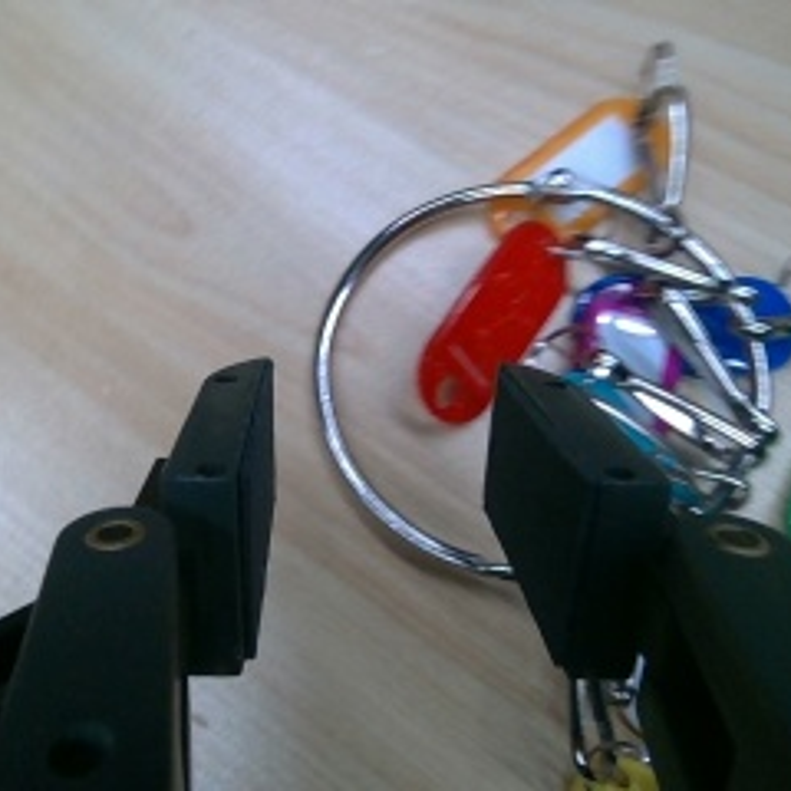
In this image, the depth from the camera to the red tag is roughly 146 mm.
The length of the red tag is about 45 mm.
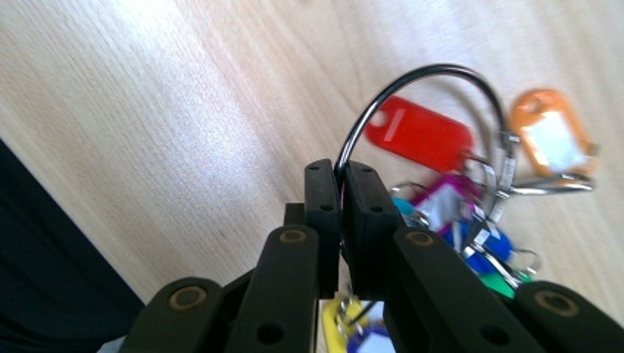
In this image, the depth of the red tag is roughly 135 mm.
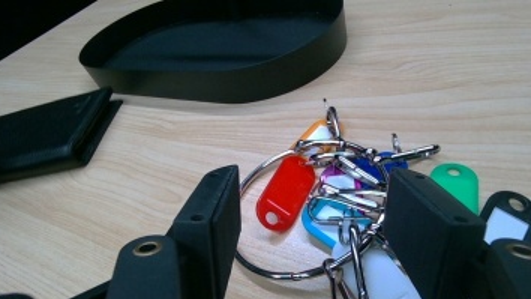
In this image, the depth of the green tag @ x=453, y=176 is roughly 162 mm.
